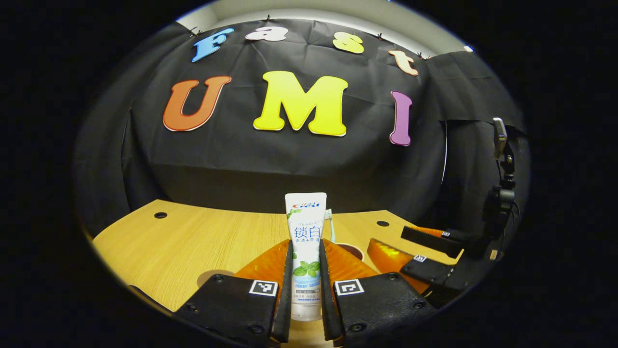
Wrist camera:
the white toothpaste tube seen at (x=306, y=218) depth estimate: 5.6 inches
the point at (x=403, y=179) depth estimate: 25.0 inches
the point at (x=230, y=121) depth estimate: 18.5 inches
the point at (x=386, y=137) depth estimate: 23.5 inches
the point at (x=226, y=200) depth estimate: 19.9 inches
